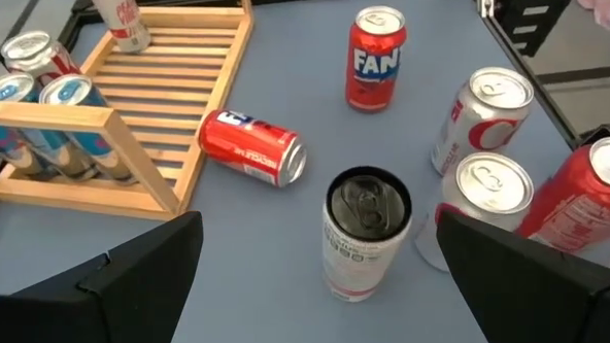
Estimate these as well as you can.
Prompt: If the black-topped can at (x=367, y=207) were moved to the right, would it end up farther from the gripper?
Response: yes

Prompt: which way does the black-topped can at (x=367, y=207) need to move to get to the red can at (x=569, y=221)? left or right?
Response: right

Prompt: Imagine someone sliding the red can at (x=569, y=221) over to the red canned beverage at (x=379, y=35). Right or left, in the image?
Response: left

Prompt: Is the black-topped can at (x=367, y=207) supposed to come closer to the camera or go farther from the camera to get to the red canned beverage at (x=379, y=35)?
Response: farther

